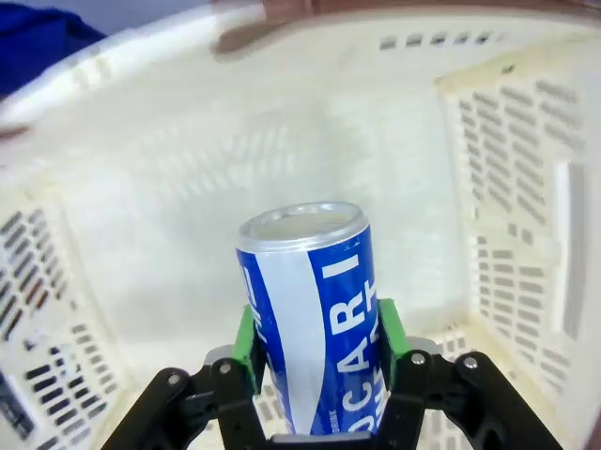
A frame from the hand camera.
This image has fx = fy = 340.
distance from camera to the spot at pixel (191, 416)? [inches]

3.7 in

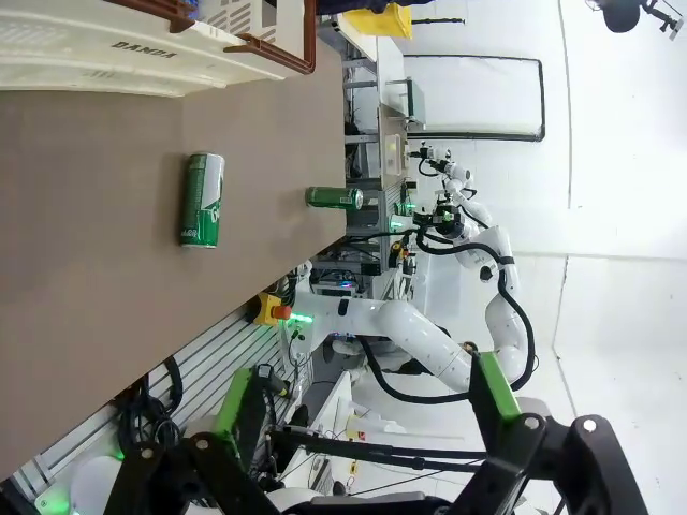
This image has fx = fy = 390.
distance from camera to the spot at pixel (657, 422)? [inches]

108.5 in

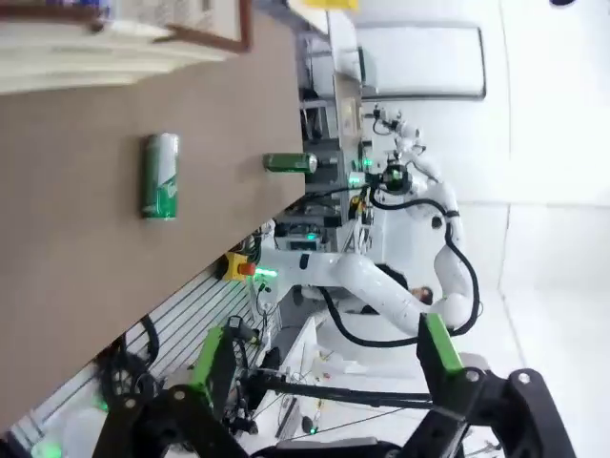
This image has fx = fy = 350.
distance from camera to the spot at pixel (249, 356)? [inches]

44.4 in

